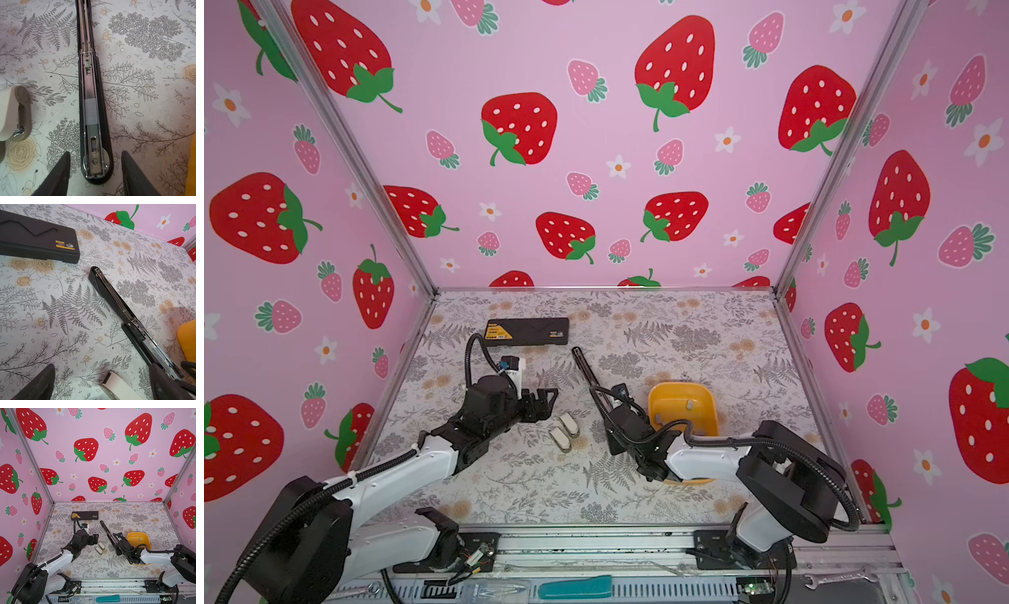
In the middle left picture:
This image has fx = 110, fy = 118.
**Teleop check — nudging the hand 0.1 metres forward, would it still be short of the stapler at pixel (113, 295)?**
Yes.

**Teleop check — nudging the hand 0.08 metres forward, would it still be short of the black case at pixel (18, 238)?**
Yes.

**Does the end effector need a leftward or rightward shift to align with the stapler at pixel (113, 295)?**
right

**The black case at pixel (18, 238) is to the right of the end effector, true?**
No.

